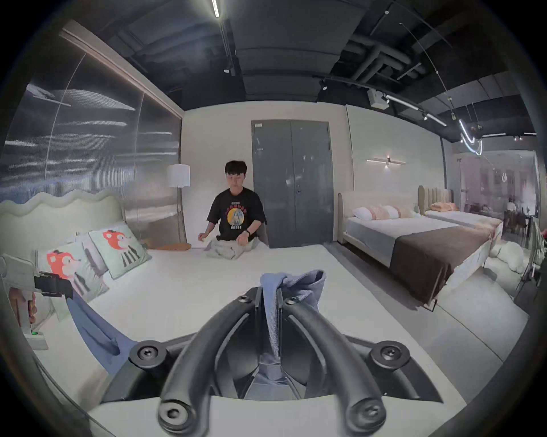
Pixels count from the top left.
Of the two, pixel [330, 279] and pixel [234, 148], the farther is pixel [234, 148].
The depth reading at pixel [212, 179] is 2.69 m.
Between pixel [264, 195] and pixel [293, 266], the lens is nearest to pixel [293, 266].
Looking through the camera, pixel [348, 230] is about 2.60 m away.
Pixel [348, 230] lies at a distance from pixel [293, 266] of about 2.00 m.
